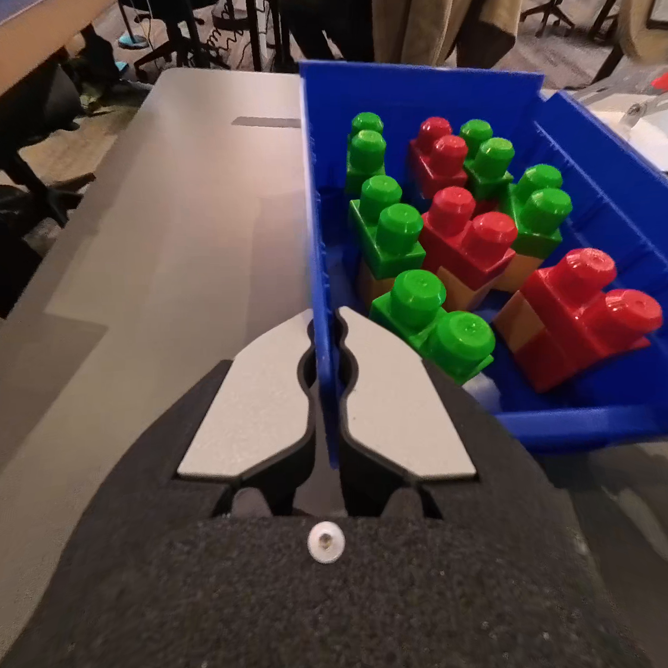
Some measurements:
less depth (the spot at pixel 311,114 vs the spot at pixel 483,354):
The spot at pixel 483,354
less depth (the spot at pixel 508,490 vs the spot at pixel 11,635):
The spot at pixel 508,490
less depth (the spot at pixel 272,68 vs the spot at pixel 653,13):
The spot at pixel 653,13
